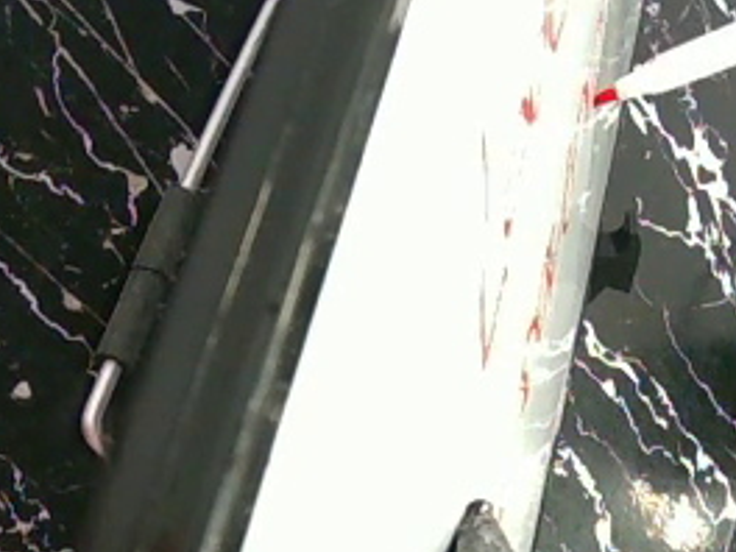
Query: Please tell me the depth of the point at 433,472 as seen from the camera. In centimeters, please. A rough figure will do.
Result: 12 cm
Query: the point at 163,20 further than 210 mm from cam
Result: Yes
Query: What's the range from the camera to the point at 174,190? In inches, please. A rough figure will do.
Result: 12 in
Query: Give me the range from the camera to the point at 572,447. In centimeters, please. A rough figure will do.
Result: 40 cm
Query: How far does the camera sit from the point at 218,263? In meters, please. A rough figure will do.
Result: 0.08 m
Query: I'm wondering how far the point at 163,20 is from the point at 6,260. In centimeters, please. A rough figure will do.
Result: 9 cm
